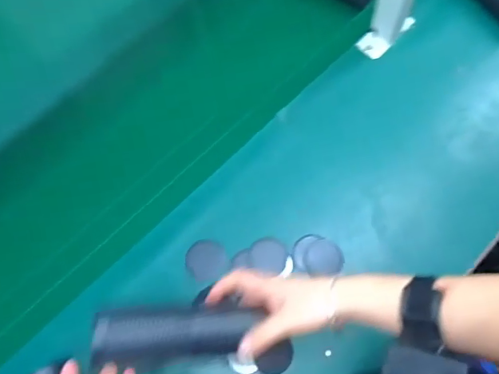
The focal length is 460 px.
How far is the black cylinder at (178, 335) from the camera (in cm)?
44.6
